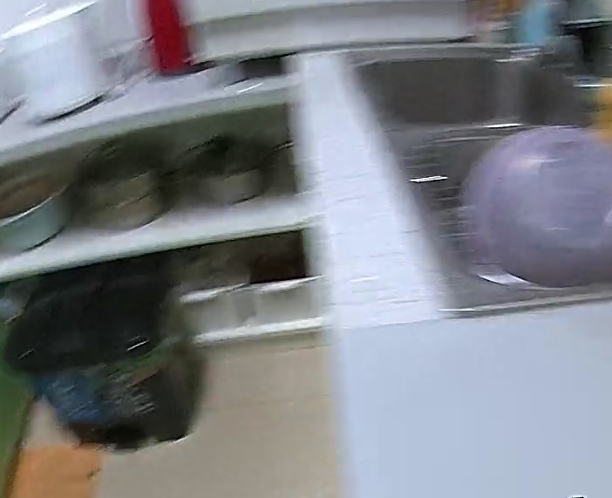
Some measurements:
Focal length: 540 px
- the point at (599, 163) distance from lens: 45.3 cm.
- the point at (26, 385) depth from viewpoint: 143.4 cm.
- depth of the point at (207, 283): 147.7 cm.
